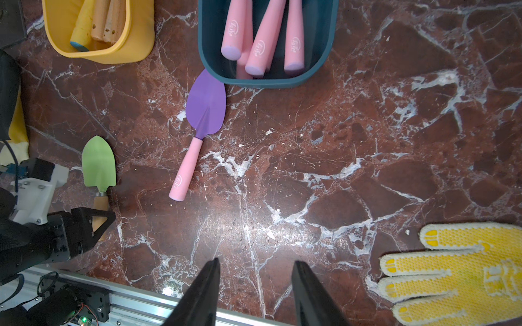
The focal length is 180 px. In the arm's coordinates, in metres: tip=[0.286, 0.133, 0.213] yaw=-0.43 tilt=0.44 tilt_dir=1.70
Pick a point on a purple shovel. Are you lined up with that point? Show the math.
Purple shovel: pixel (207, 95)
Where the gripper would land: (287, 184)
Error right in the picture ≈ -0.131 m
Error up in the picture ≈ 0.132 m
Picture right, in the arm's axes = (cos(yaw), sin(yaw)) = (cos(-0.43), sin(-0.43)) = (0.909, -0.417)
Picture up, in the arm's axes = (-sin(yaw), cos(yaw)) = (0.417, 0.909)
Move = error right * picture right + error up * picture up = -0.131 * (0.909, -0.417) + 0.132 * (0.417, 0.909) = (-0.064, 0.175) m
Target = tip + move = (0.286, 0.133) + (-0.064, 0.175) = (0.222, 0.308) m
Length of the move = sqrt((-0.064)^2 + 0.175^2) = 0.186 m
Lined up (within 0.02 m)? 0.186 >= 0.02, so no
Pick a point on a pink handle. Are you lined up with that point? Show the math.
Pink handle: pixel (182, 181)
Where the gripper would land: (287, 184)
Error right in the picture ≈ -0.168 m
Error up in the picture ≈ 0.001 m
Picture right, in the arm's axes = (cos(yaw), sin(yaw)) = (cos(-0.43), sin(-0.43)) = (0.909, -0.417)
Picture up, in the arm's axes = (-sin(yaw), cos(yaw)) = (0.417, 0.909)
Move = error right * picture right + error up * picture up = -0.168 * (0.909, -0.417) + 0.001 * (0.417, 0.909) = (-0.152, 0.071) m
Target = tip + move = (0.286, 0.133) + (-0.152, 0.071) = (0.134, 0.204) m
Length of the move = sqrt((-0.152)^2 + 0.071^2) = 0.168 m
Lined up (within 0.02 m)? 0.168 >= 0.02, so no
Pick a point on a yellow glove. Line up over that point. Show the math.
Yellow glove: pixel (465, 280)
Where the gripper would land: (287, 184)
Error right in the picture ≈ 0.239 m
Error up in the picture ≈ -0.108 m
Picture right, in the arm's axes = (cos(yaw), sin(yaw)) = (cos(-0.43), sin(-0.43)) = (0.909, -0.417)
Picture up, in the arm's axes = (-sin(yaw), cos(yaw)) = (0.417, 0.909)
Move = error right * picture right + error up * picture up = 0.239 * (0.909, -0.417) + (-0.108) * (0.417, 0.909) = (0.172, -0.198) m
Target = tip + move = (0.286, 0.133) + (0.172, -0.198) = (0.458, -0.065) m
Length of the move = sqrt(0.172^2 + (-0.198)^2) = 0.262 m
Lined up to begin with (within 0.02 m)? 0.262 >= 0.02, so no
